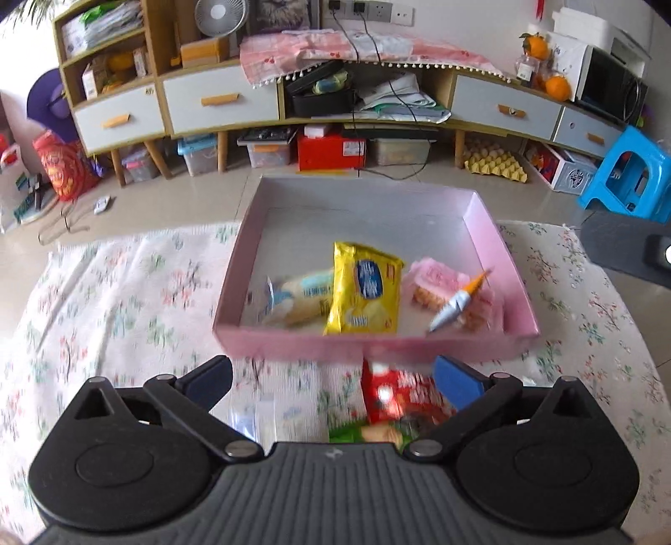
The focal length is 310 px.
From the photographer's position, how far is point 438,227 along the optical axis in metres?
0.347

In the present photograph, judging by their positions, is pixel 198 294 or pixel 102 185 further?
pixel 102 185

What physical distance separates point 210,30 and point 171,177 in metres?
0.568

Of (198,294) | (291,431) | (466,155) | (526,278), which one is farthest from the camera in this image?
(466,155)

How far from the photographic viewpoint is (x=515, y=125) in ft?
2.869

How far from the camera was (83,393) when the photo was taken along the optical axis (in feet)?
0.225

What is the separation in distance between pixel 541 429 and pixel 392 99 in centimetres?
99.3

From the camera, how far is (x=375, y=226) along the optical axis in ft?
1.120

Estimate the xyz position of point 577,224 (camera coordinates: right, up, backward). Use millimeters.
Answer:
(940, 233, -914)

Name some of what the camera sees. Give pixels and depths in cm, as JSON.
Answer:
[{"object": "shallow pink cardboard box", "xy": [369, 345], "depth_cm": 21.0}, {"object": "blue label", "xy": [368, 277], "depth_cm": 24.4}, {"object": "white floral-patterned cloth", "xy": [125, 302], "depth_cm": 26.5}, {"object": "pink wrapped biscuit pack", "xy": [437, 277], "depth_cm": 26.1}]

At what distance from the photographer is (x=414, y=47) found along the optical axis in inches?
28.79

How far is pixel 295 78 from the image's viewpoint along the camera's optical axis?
76.5cm

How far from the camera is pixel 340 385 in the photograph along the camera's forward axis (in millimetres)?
227

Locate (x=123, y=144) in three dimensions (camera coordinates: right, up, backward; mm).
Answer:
(-739, 496, -836)

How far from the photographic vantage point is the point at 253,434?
0.652ft

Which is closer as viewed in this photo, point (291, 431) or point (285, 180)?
point (291, 431)

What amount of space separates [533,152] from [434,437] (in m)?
1.542

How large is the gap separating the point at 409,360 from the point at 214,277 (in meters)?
0.195
